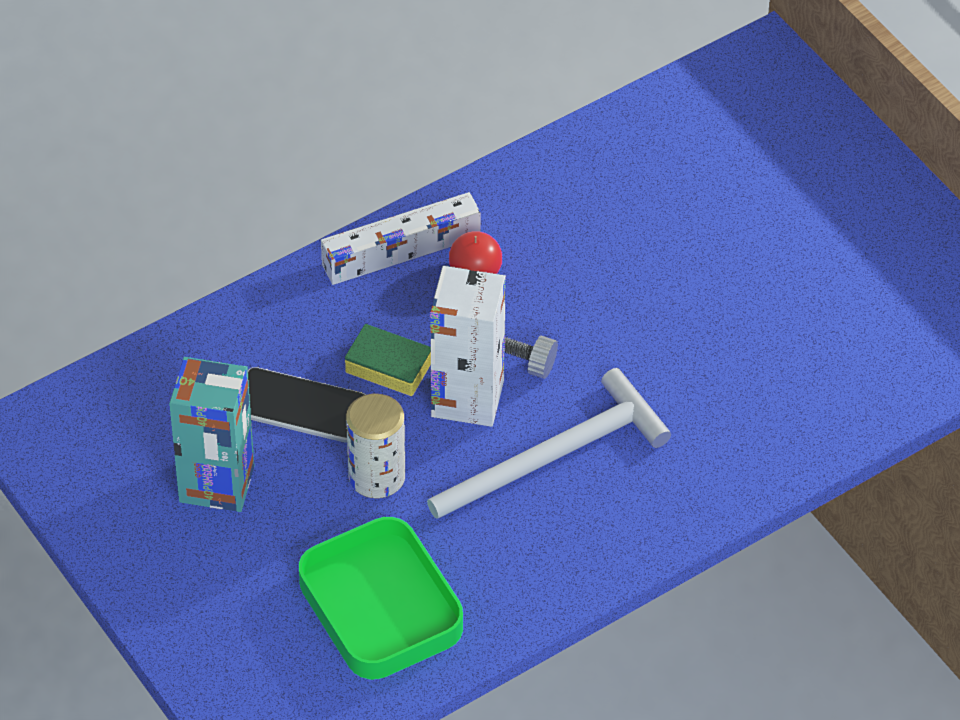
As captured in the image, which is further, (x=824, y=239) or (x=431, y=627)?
(x=824, y=239)

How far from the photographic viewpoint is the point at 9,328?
18.526 feet

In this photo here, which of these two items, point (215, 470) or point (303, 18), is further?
point (303, 18)

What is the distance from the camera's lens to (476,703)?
17.183 ft

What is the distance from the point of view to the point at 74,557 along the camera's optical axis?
4302 mm

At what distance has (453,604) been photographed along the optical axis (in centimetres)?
424.2

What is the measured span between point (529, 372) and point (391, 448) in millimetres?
246

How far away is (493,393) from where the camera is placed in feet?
14.355

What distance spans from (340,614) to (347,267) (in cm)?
49.3

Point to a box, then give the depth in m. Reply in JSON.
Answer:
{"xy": [467, 345], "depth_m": 4.308}

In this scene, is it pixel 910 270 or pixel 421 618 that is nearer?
pixel 421 618

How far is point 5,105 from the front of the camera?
233.25 inches

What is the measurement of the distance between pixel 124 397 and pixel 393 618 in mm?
453

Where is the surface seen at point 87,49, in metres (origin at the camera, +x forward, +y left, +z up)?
(6.000, 0.629, 0.497)

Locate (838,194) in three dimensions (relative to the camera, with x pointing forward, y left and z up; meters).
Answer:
(4.646, -0.445, 0.205)

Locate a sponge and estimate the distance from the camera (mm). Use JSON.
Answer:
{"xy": [388, 359], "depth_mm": 4443}

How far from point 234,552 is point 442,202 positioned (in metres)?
0.544

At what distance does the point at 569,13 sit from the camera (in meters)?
6.053

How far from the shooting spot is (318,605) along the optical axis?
13.869ft
